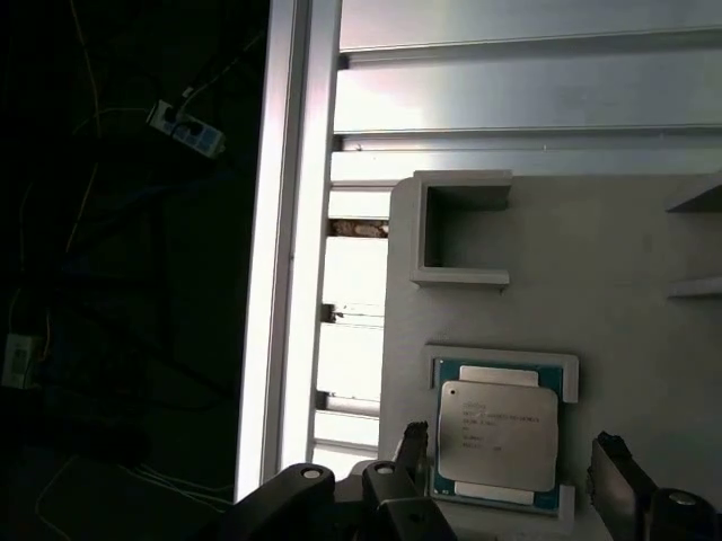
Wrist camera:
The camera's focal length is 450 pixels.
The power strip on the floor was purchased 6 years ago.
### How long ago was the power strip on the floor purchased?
6 years ago

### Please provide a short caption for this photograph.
Gripper positioned over a grey fixture

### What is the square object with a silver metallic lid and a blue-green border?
A computer processor

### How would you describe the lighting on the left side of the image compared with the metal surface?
Very dark, whereas the metal is brightly lit

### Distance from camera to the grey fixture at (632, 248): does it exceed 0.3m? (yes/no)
no

